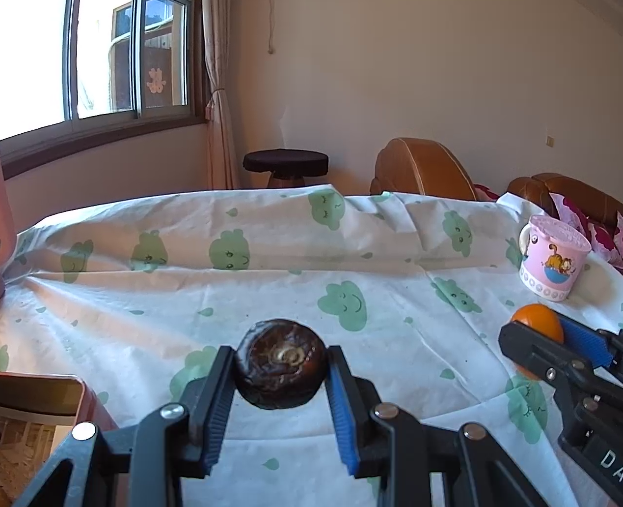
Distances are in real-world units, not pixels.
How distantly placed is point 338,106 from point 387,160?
0.800 m

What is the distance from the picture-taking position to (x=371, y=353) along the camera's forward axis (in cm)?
21.8

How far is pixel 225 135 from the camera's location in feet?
6.880

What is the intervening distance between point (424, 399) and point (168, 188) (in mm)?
1897

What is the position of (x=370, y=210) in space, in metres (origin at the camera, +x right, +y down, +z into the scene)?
(0.072, -0.053, 0.360)

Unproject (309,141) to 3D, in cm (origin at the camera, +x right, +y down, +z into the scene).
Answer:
(-0.5, -92.3, 235.8)

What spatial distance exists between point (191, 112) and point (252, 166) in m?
0.661

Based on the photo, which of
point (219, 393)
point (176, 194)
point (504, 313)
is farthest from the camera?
point (176, 194)

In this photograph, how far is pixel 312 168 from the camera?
1.976 metres

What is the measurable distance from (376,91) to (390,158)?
85.3 cm

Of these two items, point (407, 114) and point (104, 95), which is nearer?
point (104, 95)

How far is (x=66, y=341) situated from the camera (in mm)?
187

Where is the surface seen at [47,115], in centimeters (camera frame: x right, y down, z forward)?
(-111.6, -65.0, 82.3)

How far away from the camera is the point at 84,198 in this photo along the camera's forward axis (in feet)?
3.439

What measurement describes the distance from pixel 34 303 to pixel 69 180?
1.095 metres

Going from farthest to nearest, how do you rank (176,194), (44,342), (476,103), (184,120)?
(476,103) > (184,120) > (176,194) > (44,342)

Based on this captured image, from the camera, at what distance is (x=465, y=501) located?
4.4 cm

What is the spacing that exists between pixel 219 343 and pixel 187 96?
86.62 inches

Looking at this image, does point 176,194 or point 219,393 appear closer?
point 219,393

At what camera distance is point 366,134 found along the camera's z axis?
2.266m

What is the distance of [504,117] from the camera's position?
196.3 cm

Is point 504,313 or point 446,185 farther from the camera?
point 446,185

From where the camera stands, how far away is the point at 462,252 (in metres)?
0.356
